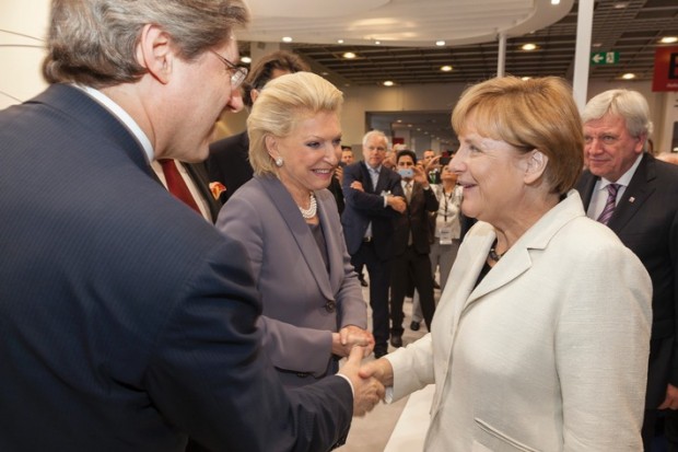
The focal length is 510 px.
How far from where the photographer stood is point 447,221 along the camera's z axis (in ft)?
18.0

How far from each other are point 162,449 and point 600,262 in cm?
101

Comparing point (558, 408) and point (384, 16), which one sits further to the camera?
point (384, 16)

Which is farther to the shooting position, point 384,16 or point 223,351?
point 384,16

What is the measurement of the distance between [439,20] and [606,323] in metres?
7.36

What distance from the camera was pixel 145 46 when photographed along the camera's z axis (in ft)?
2.95

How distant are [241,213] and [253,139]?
352mm

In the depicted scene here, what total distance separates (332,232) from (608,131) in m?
1.59

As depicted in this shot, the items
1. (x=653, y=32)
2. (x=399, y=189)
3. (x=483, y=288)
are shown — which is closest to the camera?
(x=483, y=288)

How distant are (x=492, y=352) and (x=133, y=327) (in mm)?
909

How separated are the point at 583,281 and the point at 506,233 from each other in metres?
0.37

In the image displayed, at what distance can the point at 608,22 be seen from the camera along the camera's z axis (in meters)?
9.07

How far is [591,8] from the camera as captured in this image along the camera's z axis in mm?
3979

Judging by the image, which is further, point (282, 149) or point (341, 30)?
point (341, 30)

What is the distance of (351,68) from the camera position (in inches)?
532

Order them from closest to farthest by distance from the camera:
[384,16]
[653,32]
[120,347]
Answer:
[120,347], [384,16], [653,32]

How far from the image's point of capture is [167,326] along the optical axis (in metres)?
0.74

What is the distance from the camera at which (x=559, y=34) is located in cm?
997

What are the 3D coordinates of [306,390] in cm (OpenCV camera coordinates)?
(-7, 37, 115)

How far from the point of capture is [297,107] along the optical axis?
1.84 m

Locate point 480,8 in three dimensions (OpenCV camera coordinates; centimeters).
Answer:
(192, -295, 694)

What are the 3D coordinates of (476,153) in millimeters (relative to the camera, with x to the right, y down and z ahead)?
(397, -209, 1481)

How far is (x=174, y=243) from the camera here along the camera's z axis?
2.43 ft
